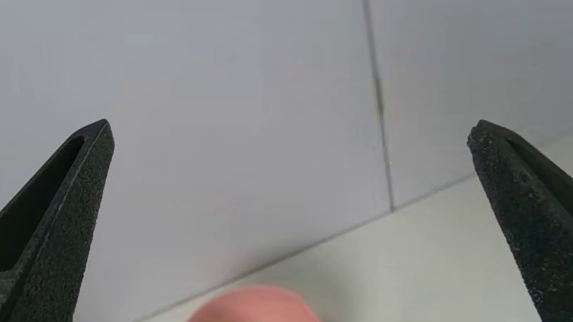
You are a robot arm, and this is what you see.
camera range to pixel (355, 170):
19.8 in
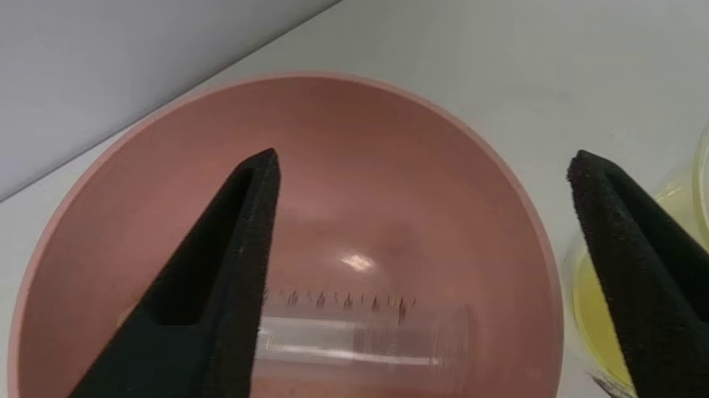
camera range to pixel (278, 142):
7.5 in
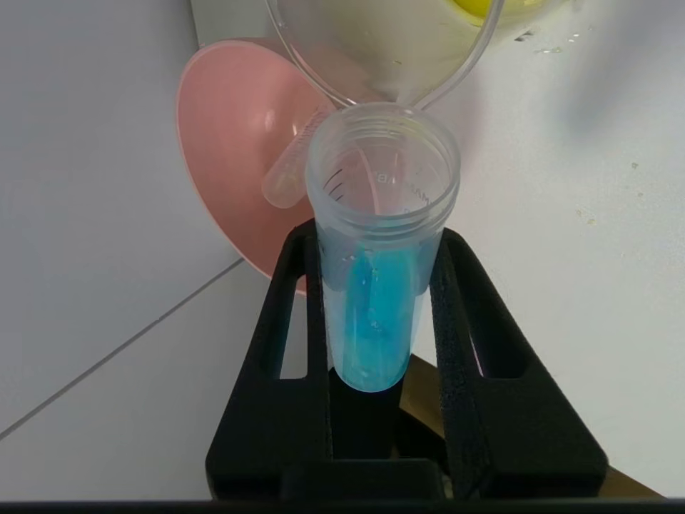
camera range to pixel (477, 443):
2.8 in
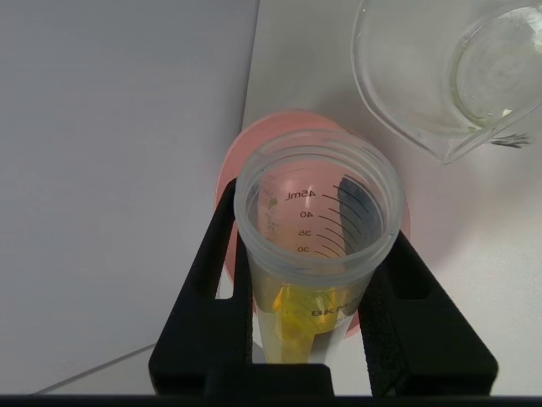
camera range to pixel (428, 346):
2.7 in
